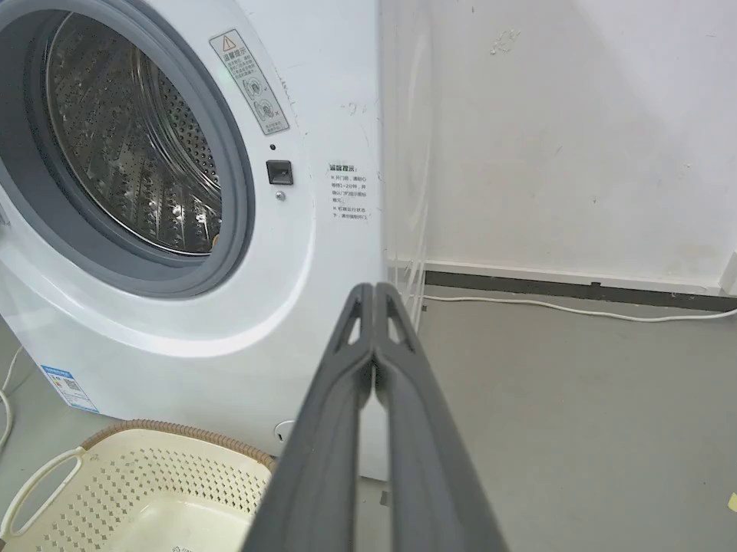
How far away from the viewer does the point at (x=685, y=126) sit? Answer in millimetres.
The point at (x=685, y=126) sits about 673 millimetres away.
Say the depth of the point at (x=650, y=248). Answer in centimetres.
80.2 centimetres, roughly.
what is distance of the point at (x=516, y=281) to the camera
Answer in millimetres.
912 millimetres.
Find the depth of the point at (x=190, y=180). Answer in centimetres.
Somewhere near 69.9 centimetres.
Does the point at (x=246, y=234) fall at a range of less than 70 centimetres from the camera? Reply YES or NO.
YES
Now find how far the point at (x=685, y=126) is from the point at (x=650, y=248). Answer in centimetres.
They're about 25.2 centimetres apart.
